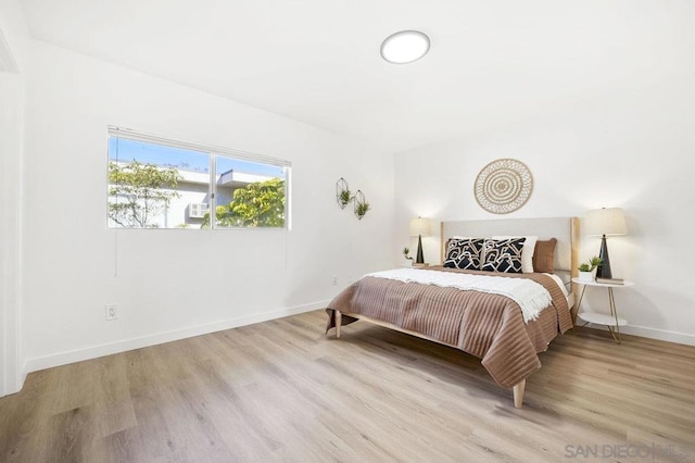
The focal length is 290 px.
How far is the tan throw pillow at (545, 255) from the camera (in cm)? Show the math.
Endpoints: (546, 239), (542, 272)
Real size ~ 35.9 cm
Apparent size = sqrt((546 - 542)**2 + (272 - 239)**2) = 33 px
Depth = focal length * real size / apparent size = 290 * 35.9 / 33 = 315.5 cm
